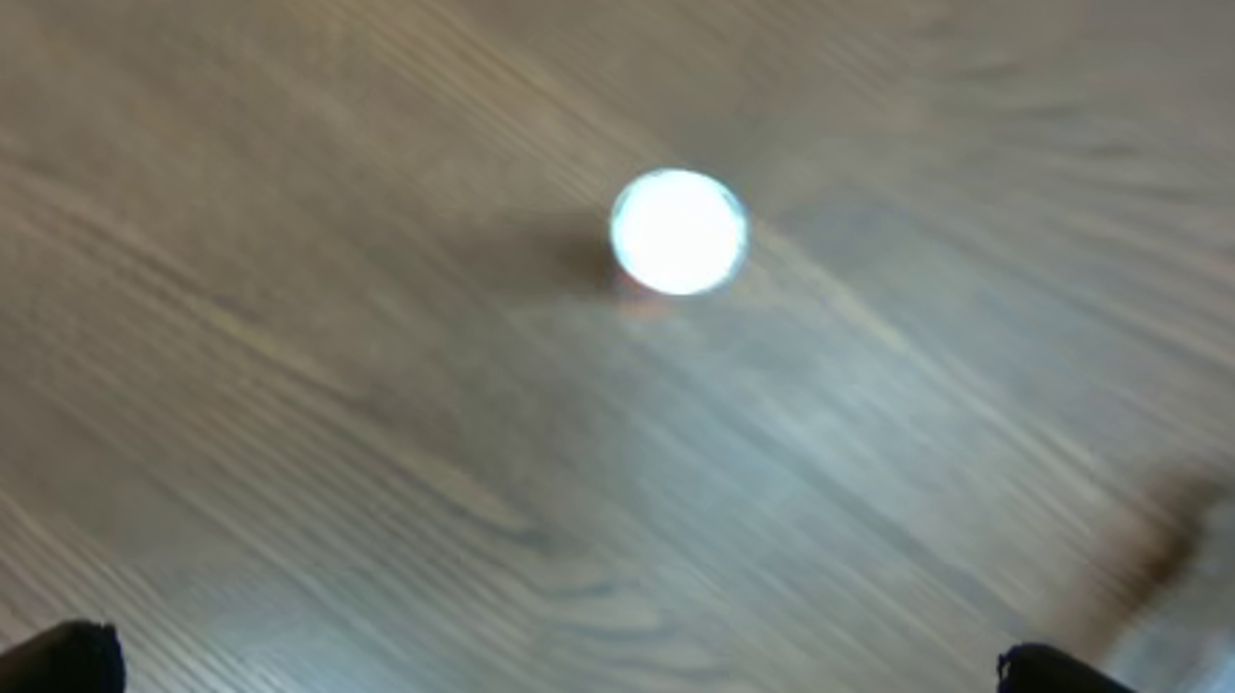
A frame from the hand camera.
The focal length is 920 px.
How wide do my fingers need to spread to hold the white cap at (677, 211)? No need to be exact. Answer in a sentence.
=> The width across the white cap at (677, 211) works out to 4 cm.
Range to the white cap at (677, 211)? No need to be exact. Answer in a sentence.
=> Measured from the camera, the white cap at (677, 211) is 26 cm away.
